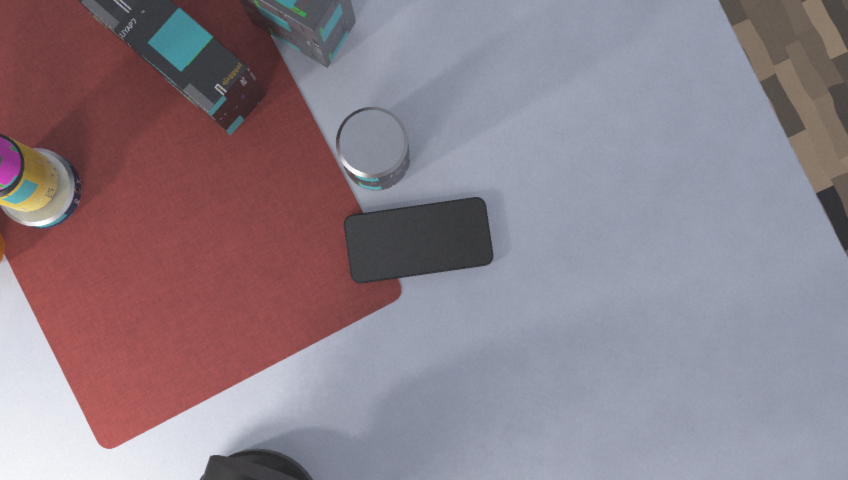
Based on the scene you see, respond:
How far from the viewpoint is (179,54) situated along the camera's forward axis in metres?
1.274

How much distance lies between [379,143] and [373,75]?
5.72 inches

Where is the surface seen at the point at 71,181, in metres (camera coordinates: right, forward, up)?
(-0.380, 1.373, 0.063)

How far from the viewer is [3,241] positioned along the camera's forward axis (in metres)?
1.375

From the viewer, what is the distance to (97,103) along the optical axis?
4.637 feet

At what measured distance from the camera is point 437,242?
4.557ft

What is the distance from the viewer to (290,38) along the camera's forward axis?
1367mm

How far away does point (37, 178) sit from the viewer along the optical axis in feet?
4.257

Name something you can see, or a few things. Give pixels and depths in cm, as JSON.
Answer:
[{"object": "phone", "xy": [418, 240], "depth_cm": 138.9}]

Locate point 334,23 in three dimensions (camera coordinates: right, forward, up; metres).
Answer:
(-0.093, 1.318, 0.224)

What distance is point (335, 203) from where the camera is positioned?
55.19 inches

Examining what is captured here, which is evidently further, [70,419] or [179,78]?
[70,419]

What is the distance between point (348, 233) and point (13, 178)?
356 mm

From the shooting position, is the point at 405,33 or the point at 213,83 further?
the point at 405,33

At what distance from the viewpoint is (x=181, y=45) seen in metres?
1.275

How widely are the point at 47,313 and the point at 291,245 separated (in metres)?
0.277

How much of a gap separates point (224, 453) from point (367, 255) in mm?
265
